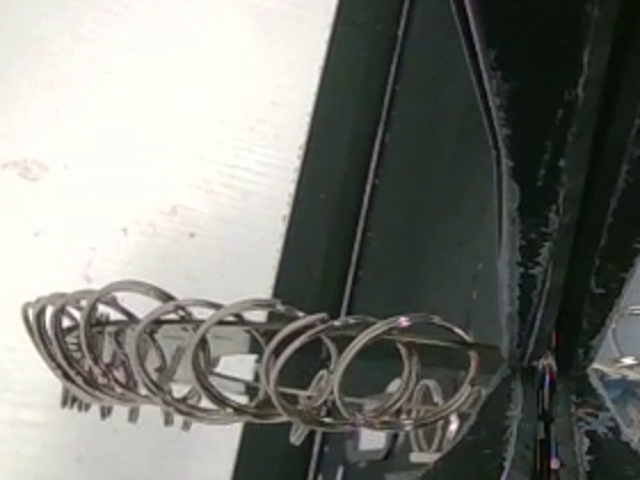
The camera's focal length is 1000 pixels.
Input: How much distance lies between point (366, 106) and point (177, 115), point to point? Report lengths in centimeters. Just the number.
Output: 9.1
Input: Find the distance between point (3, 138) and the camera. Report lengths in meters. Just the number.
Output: 0.475
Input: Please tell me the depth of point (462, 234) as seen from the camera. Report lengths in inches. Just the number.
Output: 20.0
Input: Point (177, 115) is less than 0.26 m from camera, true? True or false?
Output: false
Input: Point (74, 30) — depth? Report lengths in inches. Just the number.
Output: 19.4
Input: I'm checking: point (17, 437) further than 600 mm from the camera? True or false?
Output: false
